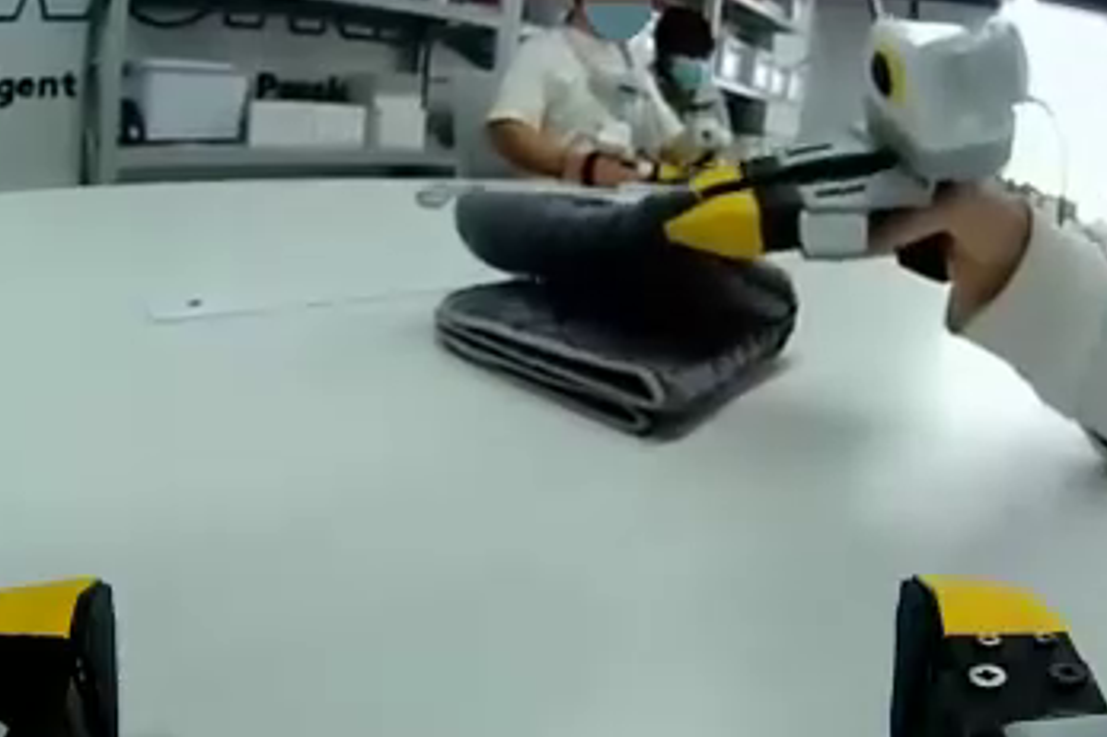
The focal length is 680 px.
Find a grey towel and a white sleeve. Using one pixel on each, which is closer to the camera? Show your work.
Grey towel: at (646, 333), depth ≈ 35.2 cm
White sleeve: at (1076, 317), depth ≈ 25.0 cm
Depths: 25.0 < 35.2
Answer: white sleeve
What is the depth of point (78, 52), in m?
2.08
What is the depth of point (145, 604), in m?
0.16
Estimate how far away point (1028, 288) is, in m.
0.27
